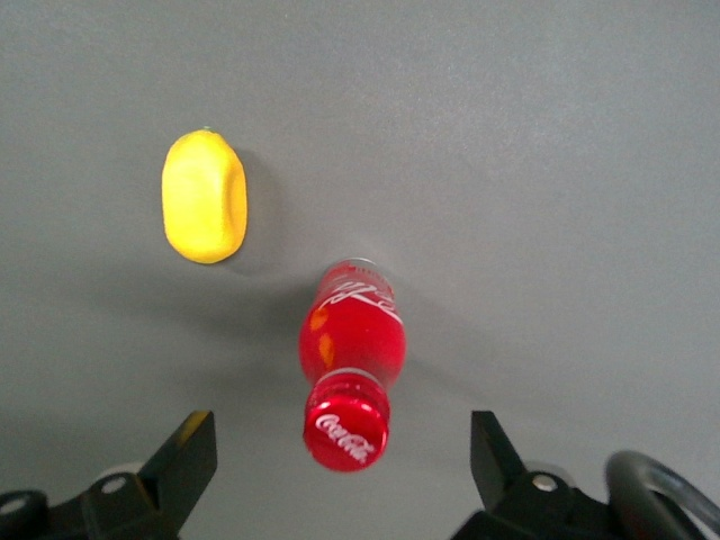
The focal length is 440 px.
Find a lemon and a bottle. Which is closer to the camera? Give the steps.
Lemon: at (204, 174), depth ≈ 24.1 cm
Bottle: at (351, 332), depth ≈ 17.0 cm
Comparison: 17.0 < 24.1
Closer to the camera: bottle
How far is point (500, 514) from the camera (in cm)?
8.1
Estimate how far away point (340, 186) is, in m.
0.293
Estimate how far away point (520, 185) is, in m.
0.297
